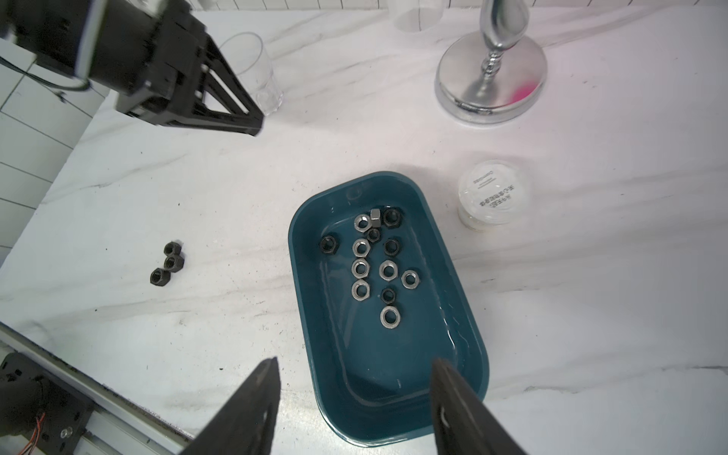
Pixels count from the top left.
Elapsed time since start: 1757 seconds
1. How much farther forward along the tool axis is the teal storage box located at (394, 374) than the fingertips (meters)? Just the number.
0.128
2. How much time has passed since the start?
1757 seconds
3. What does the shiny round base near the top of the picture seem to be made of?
Polished metal
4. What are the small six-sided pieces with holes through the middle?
Metal hex nuts
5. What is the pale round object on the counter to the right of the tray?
It is a small round container with printed text on its lid.
6. Is the tool tip left of the teal storage box located at (394, 374)?
Yes
7. Vertical offset of the teal storage box located at (394, 374) w.r.t. gripper axis, gripper frame. Measure in meters. Just the number. Use signs: + is down.
+0.181
